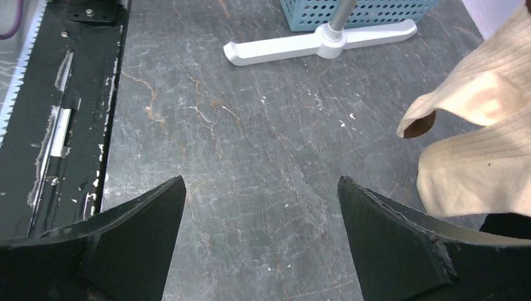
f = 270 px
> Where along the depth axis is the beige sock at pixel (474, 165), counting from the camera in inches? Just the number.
9.6
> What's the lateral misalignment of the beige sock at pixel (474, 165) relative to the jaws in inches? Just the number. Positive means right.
+7.6
